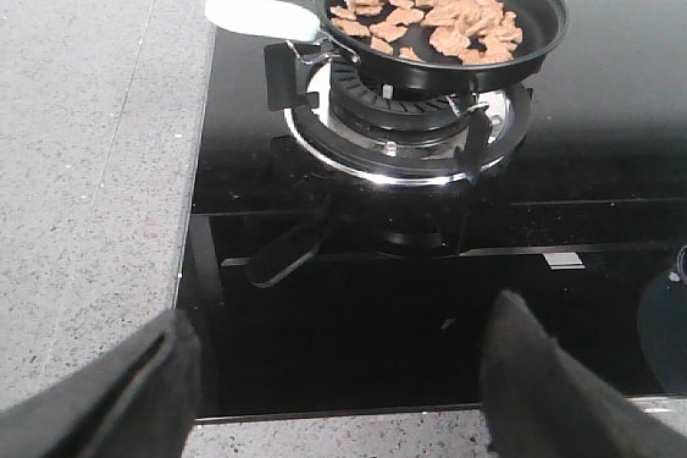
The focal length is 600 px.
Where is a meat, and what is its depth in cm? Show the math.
Pixel: (391, 32)
Edges: (369, 28), (402, 35)
Span in the image = √((402 − 369)² + (35 − 28)²) = 34 px
Physical span ≈ 2.2 cm
Depth = focal length × physical span / span in the image = 600 × 2.2 / 34 = 38.8 cm
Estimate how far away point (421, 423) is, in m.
0.286
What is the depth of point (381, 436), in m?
0.281
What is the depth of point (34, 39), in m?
0.504
